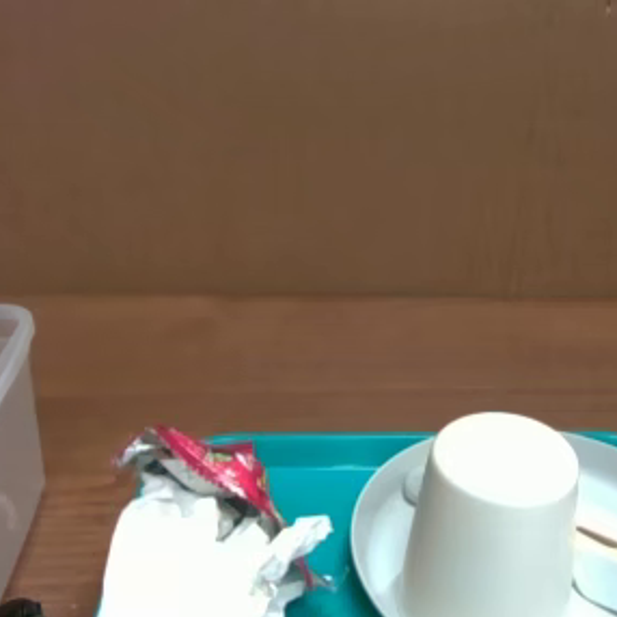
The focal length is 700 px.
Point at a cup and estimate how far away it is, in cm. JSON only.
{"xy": [488, 549], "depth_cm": 25.5}
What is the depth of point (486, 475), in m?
0.257
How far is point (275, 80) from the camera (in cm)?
52.9
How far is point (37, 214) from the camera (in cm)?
56.3
